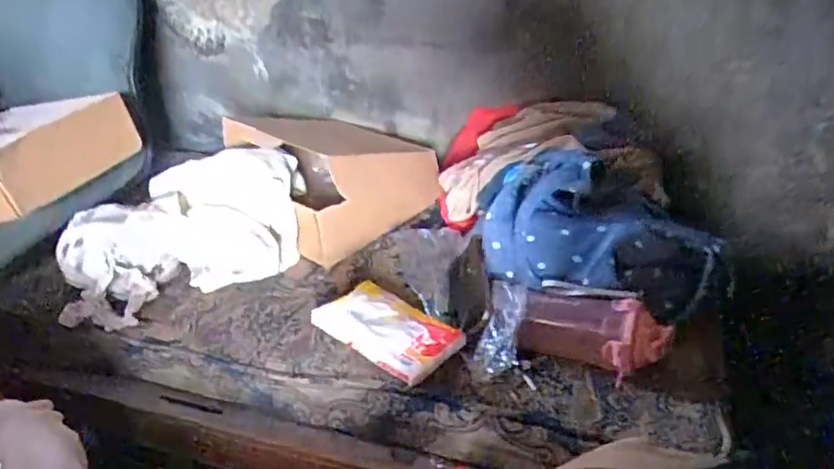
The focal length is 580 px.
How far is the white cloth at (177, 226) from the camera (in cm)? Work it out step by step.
Opposite edges: (62, 274), (305, 187)
Physical size ≈ 39.3 cm
Size in the image = √((305 − 62)² + (274 − 187)²) = 258 px
Distance from the camera = focal length × physical size / size in the image = 580 × 39.3 / 258 = 88.3 cm
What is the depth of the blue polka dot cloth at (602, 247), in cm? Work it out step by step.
Opposite edges: (481, 198), (722, 262)
Physical size ≈ 31.7 cm
Size in the image = √((722 − 481)² + (262 − 198)²) = 249 px
Distance from the camera = focal length × physical size / size in the image = 580 × 31.7 / 249 = 73.8 cm
